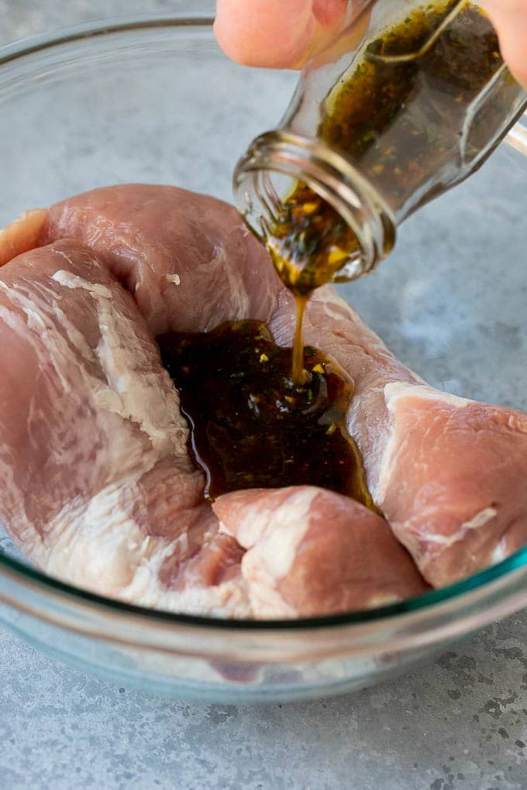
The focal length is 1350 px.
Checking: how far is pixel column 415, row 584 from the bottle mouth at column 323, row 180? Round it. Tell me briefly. Roughly 0.11 meters.
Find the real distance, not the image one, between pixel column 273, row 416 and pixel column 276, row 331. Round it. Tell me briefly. It comes to 0.05 meters.
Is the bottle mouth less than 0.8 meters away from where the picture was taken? Yes
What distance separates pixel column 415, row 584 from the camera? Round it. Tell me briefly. Roughly 0.37 meters from the viewpoint.
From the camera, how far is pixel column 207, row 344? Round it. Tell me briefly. Close to 0.46 meters.
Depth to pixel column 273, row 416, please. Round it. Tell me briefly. 0.43 meters from the camera.
